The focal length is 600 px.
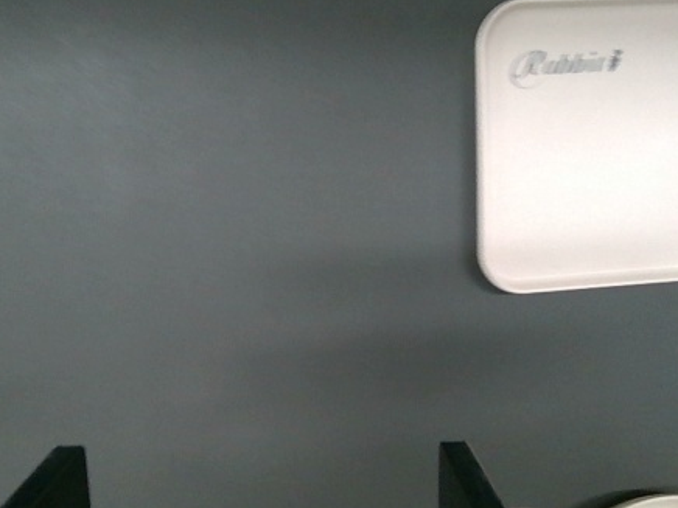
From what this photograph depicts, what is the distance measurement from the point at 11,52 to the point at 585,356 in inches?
19.79

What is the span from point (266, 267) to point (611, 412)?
317 millimetres

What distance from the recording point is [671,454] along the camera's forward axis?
53.5 centimetres

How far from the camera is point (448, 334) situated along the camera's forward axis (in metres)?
0.490

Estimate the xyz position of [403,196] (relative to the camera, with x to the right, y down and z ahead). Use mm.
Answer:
(49, -44, 468)

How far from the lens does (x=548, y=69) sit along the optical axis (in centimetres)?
46.9

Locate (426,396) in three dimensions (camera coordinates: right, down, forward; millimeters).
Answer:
(71, 117, 496)

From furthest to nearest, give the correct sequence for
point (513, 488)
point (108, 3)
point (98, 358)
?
point (513, 488) → point (98, 358) → point (108, 3)

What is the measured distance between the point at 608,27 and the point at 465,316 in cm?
24.7

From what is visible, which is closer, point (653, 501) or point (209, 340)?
point (209, 340)

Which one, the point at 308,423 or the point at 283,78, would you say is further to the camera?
the point at 308,423

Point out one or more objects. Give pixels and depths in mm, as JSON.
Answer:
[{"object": "tray", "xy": [641, 140], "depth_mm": 486}]

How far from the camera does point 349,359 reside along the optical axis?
0.482 meters

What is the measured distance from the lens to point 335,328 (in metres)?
0.477

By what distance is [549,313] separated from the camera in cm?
50.0

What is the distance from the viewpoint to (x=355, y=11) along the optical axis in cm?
44.3

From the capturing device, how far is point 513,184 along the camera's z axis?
1.565ft

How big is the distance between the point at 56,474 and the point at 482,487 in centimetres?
9.3
